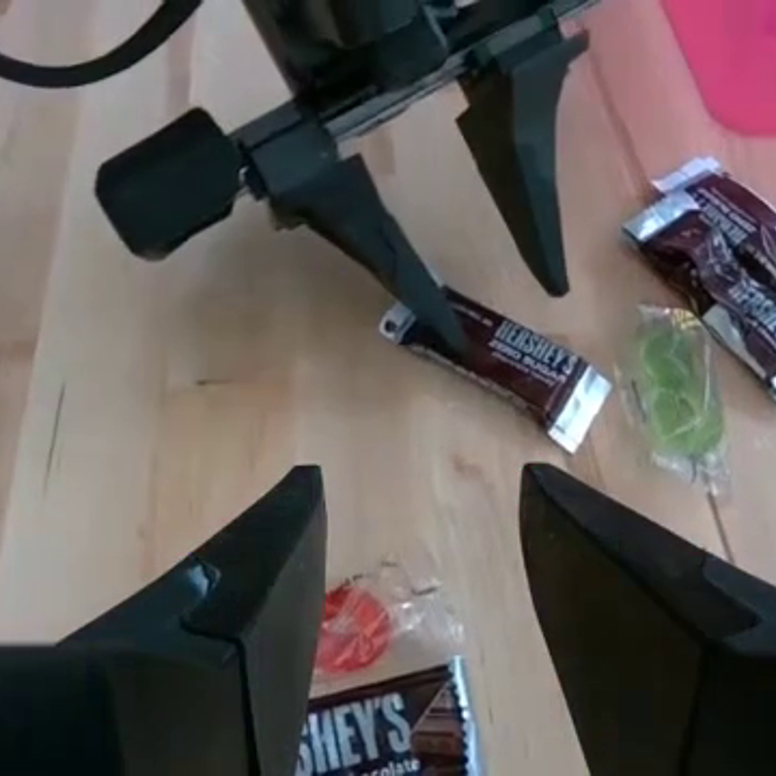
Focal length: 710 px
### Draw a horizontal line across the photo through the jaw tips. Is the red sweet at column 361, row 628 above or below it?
Below

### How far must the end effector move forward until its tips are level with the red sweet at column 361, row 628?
6.4 cm

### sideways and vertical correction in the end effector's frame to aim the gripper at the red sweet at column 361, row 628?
Left by 1.4 cm, down by 7.7 cm

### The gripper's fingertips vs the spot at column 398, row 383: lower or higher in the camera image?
Lower

